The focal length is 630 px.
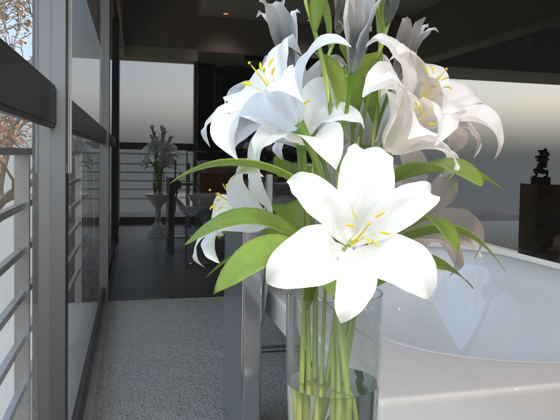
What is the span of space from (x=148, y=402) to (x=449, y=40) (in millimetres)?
3278

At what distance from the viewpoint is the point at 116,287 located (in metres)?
4.09

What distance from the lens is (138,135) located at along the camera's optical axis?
4.03m

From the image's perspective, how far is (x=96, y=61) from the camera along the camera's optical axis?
13.3 ft

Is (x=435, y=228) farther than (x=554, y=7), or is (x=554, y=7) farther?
(x=554, y=7)

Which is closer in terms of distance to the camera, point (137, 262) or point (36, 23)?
point (36, 23)

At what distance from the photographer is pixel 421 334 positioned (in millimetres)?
2896

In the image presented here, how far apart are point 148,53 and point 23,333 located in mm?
2498

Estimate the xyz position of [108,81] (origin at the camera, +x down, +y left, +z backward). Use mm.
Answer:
(-787, 1052, -3906)

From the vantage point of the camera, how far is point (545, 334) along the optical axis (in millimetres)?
2360

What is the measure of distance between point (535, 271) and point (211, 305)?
2086mm

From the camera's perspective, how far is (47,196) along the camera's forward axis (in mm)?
1916

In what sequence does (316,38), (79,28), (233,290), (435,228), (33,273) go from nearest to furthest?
1. (316,38)
2. (435,228)
3. (33,273)
4. (233,290)
5. (79,28)

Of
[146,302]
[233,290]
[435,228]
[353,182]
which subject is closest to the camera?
[353,182]

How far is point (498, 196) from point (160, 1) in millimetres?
2750

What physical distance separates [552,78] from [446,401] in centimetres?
414

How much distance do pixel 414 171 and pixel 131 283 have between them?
3.42 metres

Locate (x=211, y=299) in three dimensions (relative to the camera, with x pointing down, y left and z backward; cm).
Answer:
(58, 44, -416)

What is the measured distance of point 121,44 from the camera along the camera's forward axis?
397 cm

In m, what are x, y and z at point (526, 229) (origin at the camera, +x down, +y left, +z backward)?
(0.15, -1.86, -4.72)

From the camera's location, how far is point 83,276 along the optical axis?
127 inches

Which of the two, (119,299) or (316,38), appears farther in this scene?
(119,299)

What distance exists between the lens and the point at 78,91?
307cm
